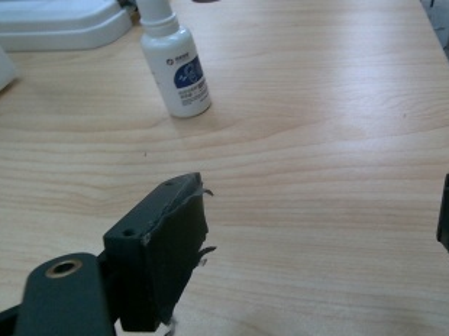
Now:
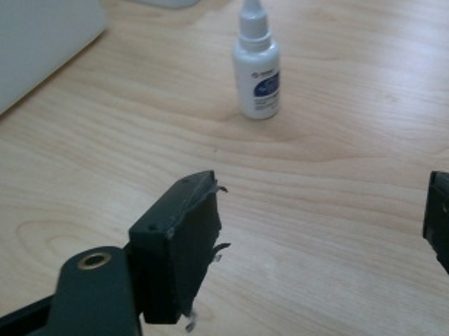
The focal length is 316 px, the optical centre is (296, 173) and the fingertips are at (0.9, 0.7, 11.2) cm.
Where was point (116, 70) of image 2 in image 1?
[30, 109]
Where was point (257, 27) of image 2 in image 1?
[159, 8]
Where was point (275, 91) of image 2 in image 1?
[200, 81]
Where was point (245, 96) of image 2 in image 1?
[168, 91]
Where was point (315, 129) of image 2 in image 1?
[252, 112]
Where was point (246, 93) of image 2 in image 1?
[168, 86]
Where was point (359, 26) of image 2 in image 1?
[283, 25]
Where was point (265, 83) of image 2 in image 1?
[184, 70]
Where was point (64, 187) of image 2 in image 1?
out of view
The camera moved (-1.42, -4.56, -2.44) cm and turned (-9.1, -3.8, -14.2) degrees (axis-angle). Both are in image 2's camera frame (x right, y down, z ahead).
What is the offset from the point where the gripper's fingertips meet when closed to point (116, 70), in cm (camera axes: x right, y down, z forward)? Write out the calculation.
Same point in image 1: (30, 109)
Lens distortion: small
Without the rotation = (30, 109) rotated by (9.1, 3.8, 14.2) degrees = (79, -3)
Shift in y = -3 − 70 = -73 px
Pixels from centre = -3 − 173 = -176 px
Depth = (focal length × move down − pixels from centre × move ahead) ÷ shift = (316 × (-4.56) − (-176) × (-2.44)) ÷ (-73) = (-1440.96 − 429.44) ÷ (-73) = -1870.4 ÷ (-73) = 25.6 cm
Right of the camera = (x − centre x) × depth ÷ focal length = (116 − 296) × 25.6 ÷ 316 = -14.6 cm
Down from the camera = (y − centre y) × depth ÷ focal length = (70 − 173) × 25.6 ÷ 316 = -8.3 cm
Offset = (right, down, depth) − fingertips = (-14.6, -8.3, 25.6) − (0.9, 0.7, 11.2) = (-15.5, -9.0, 14.4) cm
Between the fingers? no
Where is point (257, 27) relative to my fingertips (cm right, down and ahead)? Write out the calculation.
Same point in image 1: (159, 8)
Lens distortion: small
Without the rotation = (159, 8) rotated by (9.1, 3.8, 14.2) degrees = (224, -87)
Shift in y = -87 − 27 = -114 px
Pixels from centre = -87 − 173 = -260 px
Depth = (focal length × move down − pixels from centre × move ahead) ÷ shift = (316 × (-4.56) − (-260) × (-2.44)) ÷ (-114) = (-1440.96 − 634.4) ÷ (-114) = -2075.36 ÷ (-114) = 18.2 cm
Right of the camera = (x − centre x) × depth ÷ focal length = (257 − 296) × 18.2 ÷ 316 = -2.2 cm
Down from the camera = (y − centre y) × depth ÷ focal length = (27 − 173) × 18.2 ÷ 316 = -8.4 cm
Offset = (right, down, depth) − fingertips = (-2.2, -8.4, 18.2) − (0.9, 0.7, 11.2) = (-3.1, -9.1, 7.0) cm
Between the fingers? no
